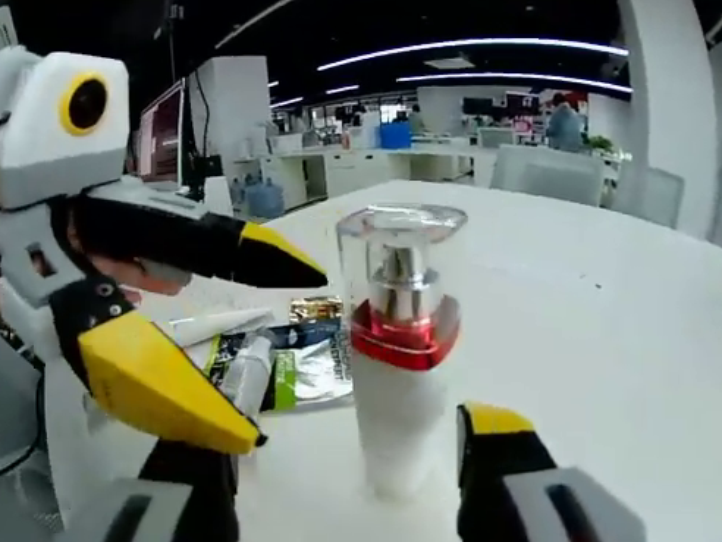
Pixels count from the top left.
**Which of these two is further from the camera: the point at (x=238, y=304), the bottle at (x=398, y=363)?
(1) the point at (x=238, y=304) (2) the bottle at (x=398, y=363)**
(1)

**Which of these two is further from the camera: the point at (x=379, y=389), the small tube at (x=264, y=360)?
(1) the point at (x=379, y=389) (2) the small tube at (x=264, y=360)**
(2)

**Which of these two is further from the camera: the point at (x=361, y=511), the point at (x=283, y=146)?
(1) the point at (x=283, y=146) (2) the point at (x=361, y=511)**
(1)

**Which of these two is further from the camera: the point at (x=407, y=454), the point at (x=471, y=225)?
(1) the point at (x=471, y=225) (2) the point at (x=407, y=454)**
(1)

